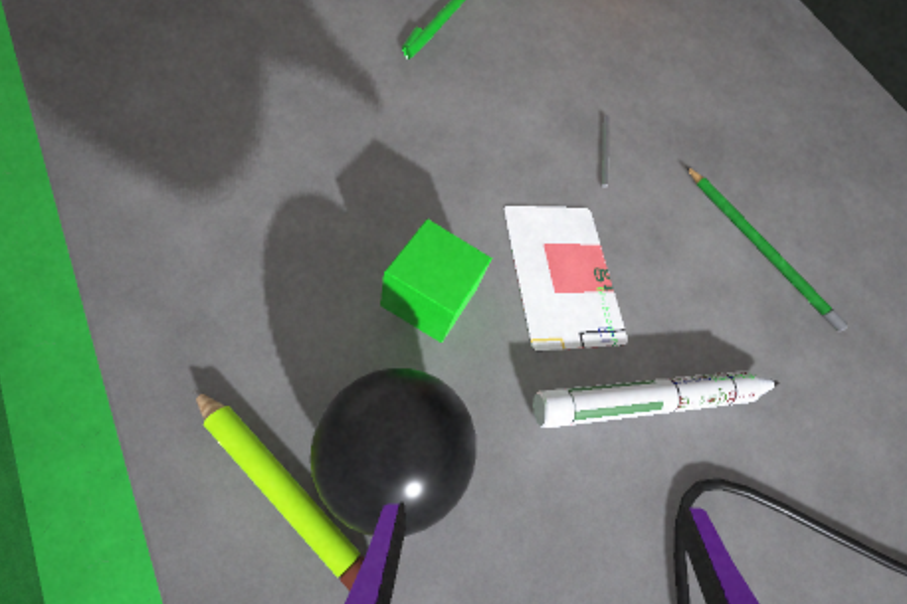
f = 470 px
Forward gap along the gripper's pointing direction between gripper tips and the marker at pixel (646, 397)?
About 10.0 cm.
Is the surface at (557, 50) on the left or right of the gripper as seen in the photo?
Right.
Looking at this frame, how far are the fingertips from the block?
About 11.0 cm.
